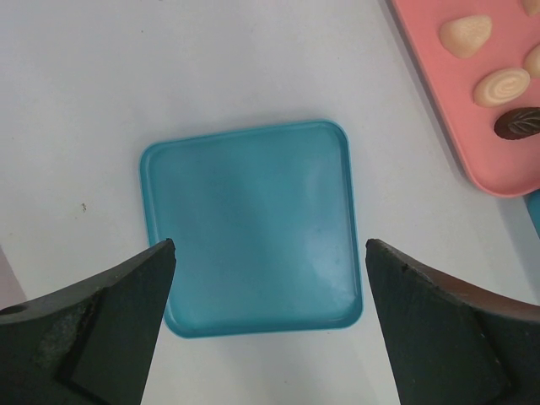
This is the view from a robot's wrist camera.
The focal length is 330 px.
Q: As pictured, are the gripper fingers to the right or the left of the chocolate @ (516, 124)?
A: left
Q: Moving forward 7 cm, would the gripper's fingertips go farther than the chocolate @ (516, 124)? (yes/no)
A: no
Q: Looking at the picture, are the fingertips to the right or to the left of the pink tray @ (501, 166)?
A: left
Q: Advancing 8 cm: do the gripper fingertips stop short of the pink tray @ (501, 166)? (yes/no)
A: yes
